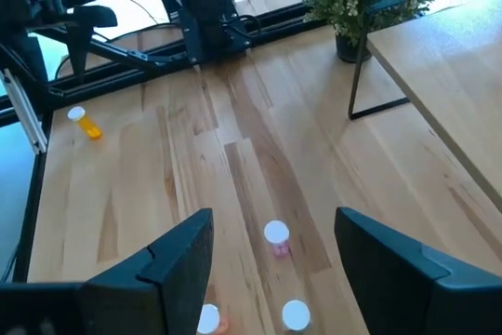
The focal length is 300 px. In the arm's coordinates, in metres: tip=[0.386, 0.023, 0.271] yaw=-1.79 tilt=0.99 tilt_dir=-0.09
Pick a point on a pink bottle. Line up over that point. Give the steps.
Pink bottle: at (276, 234)
Where the gripper would land: (303, 319)
Error right in the picture ≈ -0.021 m
Error up in the picture ≈ 0.084 m
Picture right, in the arm's axes = (cos(yaw), sin(yaw)) = (cos(-1.79), sin(-1.79)) = (-0.217, -0.976)
Picture up, in the arm's axes = (-sin(yaw), cos(yaw)) = (0.976, -0.217)
Move = error right × picture right + error up × picture up = -0.021 × (-0.217, -0.976) + 0.084 × (0.976, -0.217) = (0.087, 0.002) m
New position = tip + move = (0.386, 0.023) + (0.087, 0.002) = (0.473, 0.025) m
Length of the move = √(0.087² + 0.002²) = 0.087 m
Already lined up (within 0.02 m)? 0.087 ≥ 0.02, so no
